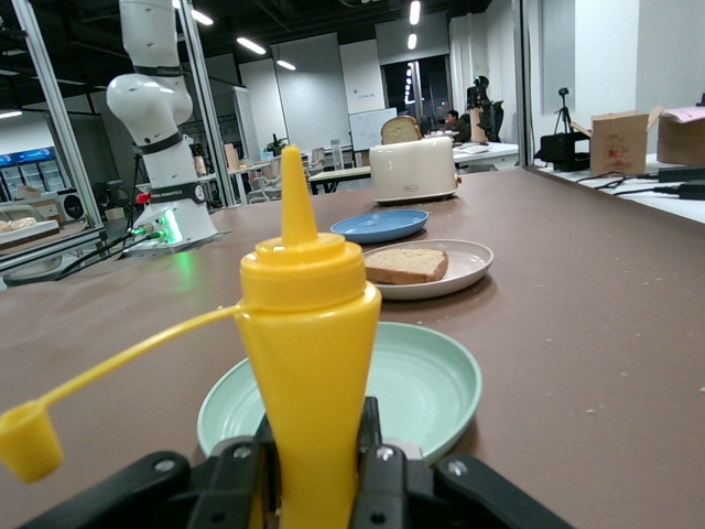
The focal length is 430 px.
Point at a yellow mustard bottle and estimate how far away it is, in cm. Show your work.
Pixel: (306, 319)
Opposite edges: (241, 332), (371, 347)
Size in pixels = sqrt((371 - 241)^2 + (347 - 332)^2) = 131 px
True size ≈ 3.5 cm
Depth = focal length * true size / size in pixels = 430 * 3.5 / 131 = 11.5 cm
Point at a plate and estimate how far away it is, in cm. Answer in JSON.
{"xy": [424, 379], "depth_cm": 33.1}
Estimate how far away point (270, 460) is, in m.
0.12
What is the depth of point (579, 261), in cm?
54.8
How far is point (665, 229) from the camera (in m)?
0.62
